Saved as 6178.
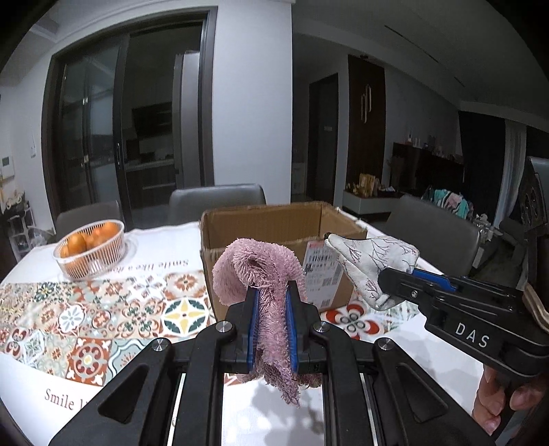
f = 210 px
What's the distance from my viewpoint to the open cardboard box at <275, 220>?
39.9 centimeters
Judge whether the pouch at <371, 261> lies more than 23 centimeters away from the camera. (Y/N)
N
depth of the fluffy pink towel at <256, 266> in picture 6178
10.4 centimeters
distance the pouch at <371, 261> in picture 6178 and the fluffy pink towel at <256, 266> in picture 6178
9.9 centimeters
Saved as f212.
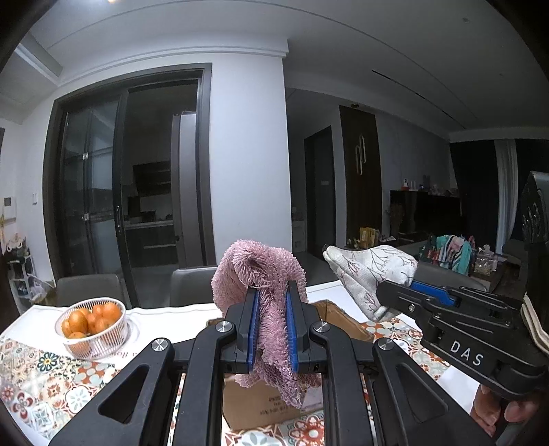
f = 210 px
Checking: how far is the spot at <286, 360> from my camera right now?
8.9 centimeters
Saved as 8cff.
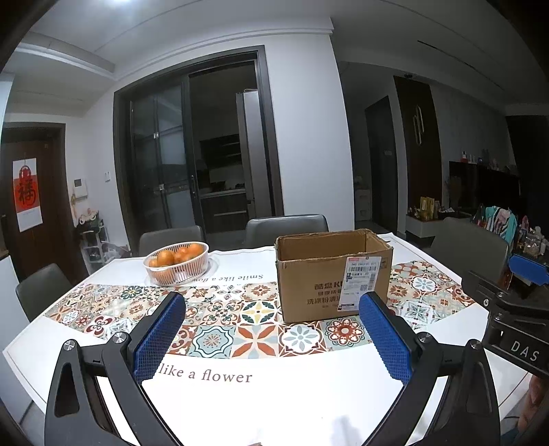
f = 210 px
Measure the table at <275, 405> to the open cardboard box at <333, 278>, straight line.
25.1 centimeters
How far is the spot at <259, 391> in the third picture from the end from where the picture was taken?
21.1 centimeters
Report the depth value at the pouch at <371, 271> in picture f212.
15.2 centimeters
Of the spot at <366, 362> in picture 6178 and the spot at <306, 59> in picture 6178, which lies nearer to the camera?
the spot at <366, 362> in picture 6178
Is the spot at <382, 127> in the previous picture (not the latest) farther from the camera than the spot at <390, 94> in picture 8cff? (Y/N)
Y
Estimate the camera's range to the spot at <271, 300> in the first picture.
10.2 centimeters
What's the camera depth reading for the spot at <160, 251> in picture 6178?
52.3 centimeters
